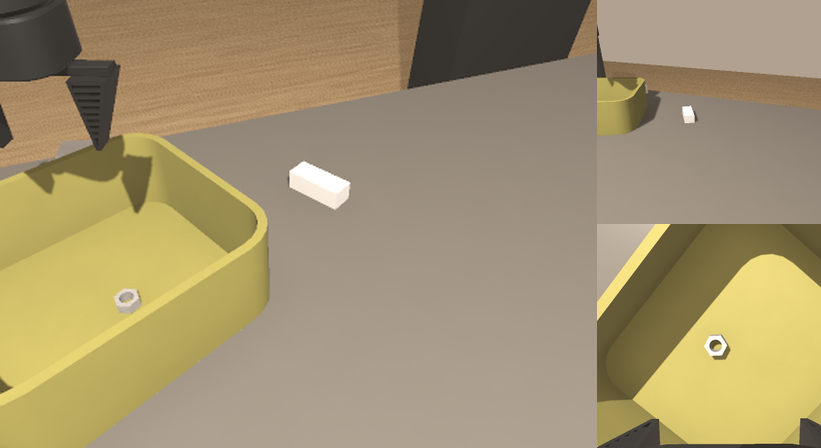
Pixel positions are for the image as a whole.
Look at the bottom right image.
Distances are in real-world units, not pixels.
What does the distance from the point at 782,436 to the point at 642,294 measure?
19.8 cm

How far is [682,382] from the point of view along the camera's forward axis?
0.987 feet

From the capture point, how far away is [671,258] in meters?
0.256

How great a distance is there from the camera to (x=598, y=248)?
29.1 cm

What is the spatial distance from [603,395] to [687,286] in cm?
13.0

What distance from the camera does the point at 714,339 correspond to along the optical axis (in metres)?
0.290

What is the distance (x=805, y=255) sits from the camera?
0.266 metres

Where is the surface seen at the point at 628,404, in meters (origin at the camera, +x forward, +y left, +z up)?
(0.298, 0.081, -0.068)

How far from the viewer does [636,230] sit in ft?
0.931

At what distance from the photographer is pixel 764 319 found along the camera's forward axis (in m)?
0.281

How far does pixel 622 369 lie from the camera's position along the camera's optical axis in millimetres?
306

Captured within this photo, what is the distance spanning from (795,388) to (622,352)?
0.586 ft

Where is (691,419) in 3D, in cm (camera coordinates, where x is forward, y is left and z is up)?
(30.6, 1.8, -8.7)

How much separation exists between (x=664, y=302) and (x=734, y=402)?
0.405 feet
